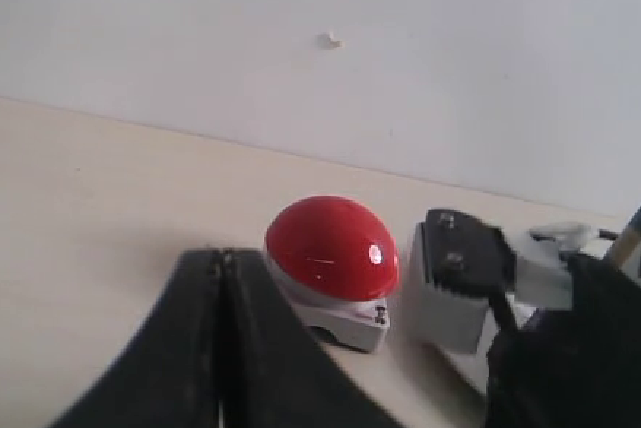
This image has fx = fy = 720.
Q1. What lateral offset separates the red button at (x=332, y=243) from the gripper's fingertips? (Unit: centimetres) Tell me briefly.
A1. 6.9 cm to the right, roughly.

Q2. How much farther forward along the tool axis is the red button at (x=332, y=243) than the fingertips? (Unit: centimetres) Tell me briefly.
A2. Roughly 28.8 cm ahead of the tips.

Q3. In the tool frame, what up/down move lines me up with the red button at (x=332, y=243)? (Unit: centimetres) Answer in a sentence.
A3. Go 16.1 cm down.

